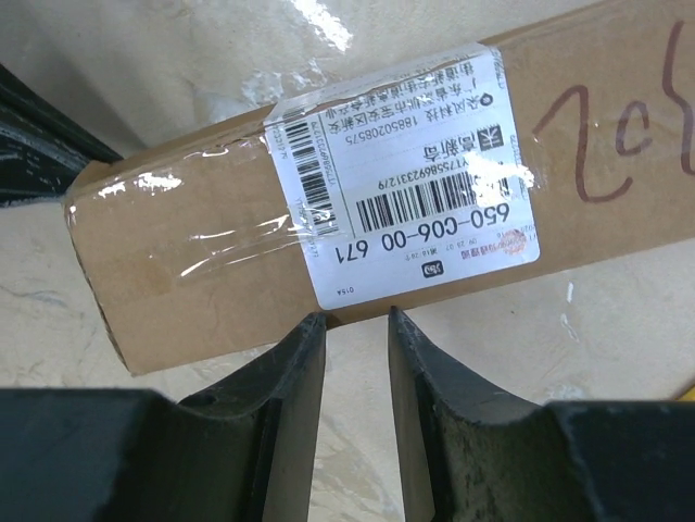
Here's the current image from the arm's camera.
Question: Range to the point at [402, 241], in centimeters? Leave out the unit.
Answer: 13.6

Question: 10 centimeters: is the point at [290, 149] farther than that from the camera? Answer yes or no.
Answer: Yes

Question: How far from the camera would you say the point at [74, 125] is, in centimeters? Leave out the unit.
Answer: 16.4

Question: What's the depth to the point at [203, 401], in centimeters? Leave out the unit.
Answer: 7.3

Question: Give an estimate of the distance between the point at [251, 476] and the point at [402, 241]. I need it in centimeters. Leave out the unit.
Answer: 9.1

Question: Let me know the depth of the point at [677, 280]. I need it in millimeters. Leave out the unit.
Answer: 199

